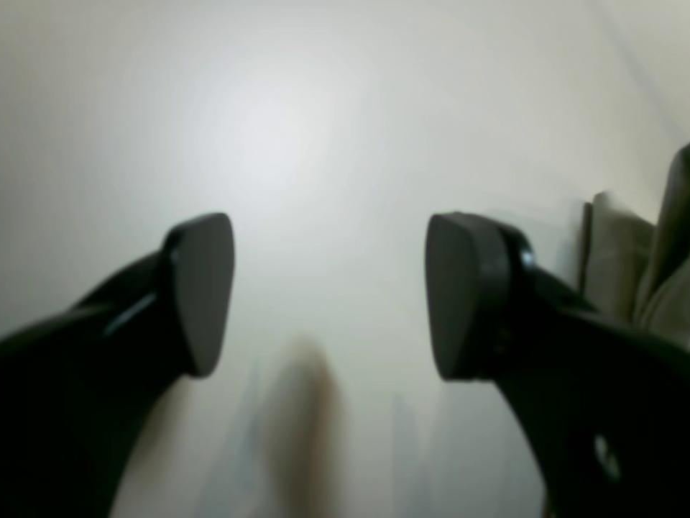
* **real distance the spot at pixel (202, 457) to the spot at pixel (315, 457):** 4.6 centimetres
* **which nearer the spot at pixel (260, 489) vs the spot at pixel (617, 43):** the spot at pixel (260, 489)
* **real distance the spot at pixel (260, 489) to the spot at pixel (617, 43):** 37.4 centimetres
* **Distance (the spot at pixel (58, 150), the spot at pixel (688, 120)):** 41.9 centimetres
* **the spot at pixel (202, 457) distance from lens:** 15.1 centimetres
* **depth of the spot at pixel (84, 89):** 16.1 centimetres
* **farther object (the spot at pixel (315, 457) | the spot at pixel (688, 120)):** the spot at pixel (688, 120)
